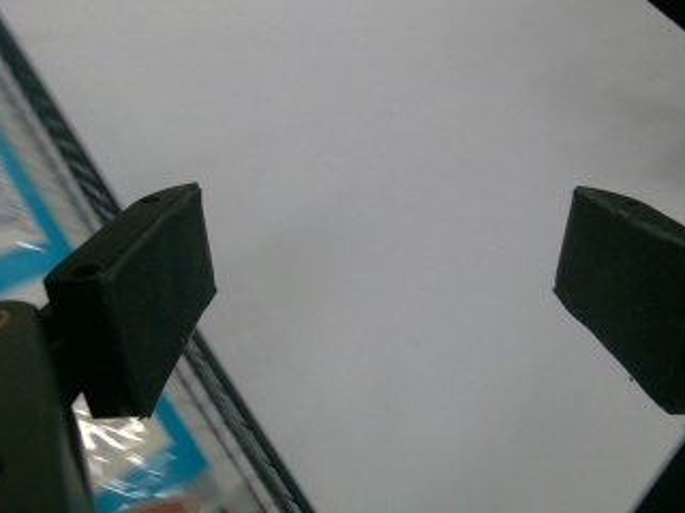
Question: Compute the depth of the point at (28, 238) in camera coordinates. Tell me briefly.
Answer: Maybe 22.3cm.

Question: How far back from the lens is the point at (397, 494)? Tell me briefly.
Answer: 20.9cm, roughly.

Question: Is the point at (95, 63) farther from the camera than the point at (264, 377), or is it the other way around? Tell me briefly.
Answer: The point at (95, 63) is further away.

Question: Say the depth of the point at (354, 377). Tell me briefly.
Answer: I'd say 23.0cm.

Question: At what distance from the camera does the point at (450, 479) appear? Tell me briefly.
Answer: Roughly 21.7cm.

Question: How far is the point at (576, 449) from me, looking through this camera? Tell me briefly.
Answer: 23.9cm or so.

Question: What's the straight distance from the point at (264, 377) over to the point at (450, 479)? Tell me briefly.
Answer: 10.1cm

